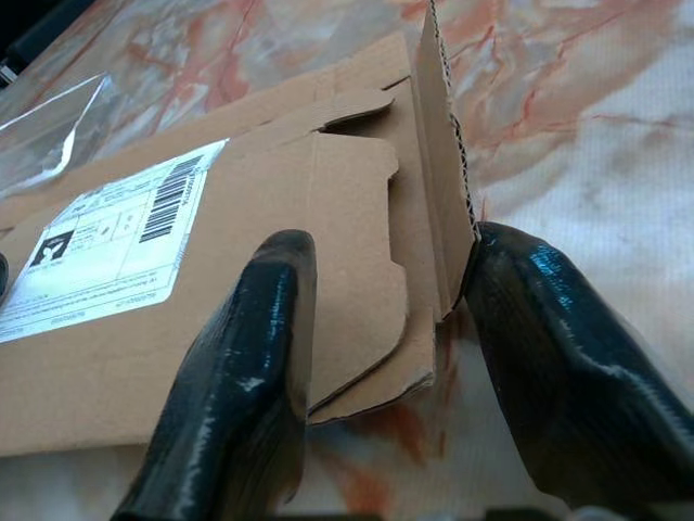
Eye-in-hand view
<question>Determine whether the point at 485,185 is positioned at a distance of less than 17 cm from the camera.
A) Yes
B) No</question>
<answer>A</answer>
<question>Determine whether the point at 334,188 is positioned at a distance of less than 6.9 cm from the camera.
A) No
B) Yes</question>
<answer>A</answer>
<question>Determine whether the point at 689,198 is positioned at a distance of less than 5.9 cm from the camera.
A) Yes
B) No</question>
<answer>B</answer>
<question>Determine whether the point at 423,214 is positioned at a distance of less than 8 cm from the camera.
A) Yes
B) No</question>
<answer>B</answer>
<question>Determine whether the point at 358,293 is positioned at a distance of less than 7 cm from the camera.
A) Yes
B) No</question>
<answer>B</answer>
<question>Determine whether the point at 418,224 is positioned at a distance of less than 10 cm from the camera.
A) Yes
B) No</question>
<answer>B</answer>
